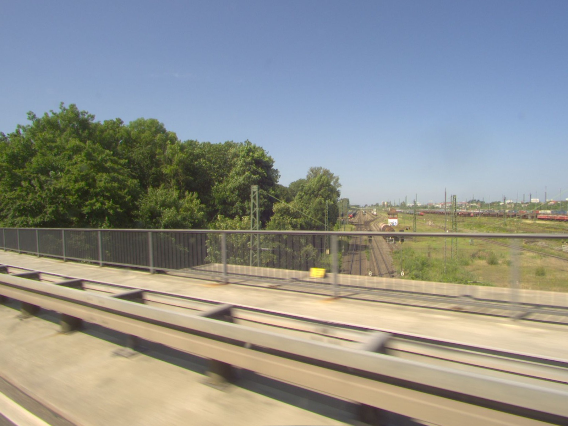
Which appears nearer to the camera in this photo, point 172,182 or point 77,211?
point 77,211

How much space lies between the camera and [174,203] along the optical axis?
42.1 m

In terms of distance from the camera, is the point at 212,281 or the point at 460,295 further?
the point at 460,295

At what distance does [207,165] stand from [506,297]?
4972cm

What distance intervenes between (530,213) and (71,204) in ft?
106

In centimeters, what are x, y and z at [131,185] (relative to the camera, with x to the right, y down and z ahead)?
(-1771, -309, 4152)

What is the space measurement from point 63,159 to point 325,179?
5054cm

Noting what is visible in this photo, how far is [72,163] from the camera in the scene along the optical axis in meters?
35.9

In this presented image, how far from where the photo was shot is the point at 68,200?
93.9 ft

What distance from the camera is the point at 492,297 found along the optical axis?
3260 centimetres

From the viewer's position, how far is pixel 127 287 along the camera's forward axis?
6837 millimetres

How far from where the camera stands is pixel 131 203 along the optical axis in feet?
114

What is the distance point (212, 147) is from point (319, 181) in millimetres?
23988

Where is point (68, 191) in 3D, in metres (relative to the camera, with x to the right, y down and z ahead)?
(-17.16, -1.67, 28.69)

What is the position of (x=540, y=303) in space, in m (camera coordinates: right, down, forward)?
(25.42, 8.65, 33.35)

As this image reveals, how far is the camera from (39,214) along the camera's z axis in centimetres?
2797

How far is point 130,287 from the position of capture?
6828 millimetres

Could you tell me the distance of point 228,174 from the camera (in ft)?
234

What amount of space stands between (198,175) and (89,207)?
33.0 metres

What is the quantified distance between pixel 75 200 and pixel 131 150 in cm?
2516

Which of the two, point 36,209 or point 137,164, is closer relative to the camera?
point 36,209

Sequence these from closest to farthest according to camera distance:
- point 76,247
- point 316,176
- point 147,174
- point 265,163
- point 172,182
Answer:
point 76,247 → point 147,174 → point 172,182 → point 265,163 → point 316,176

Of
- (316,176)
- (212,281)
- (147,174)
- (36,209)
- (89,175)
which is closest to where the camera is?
(212,281)
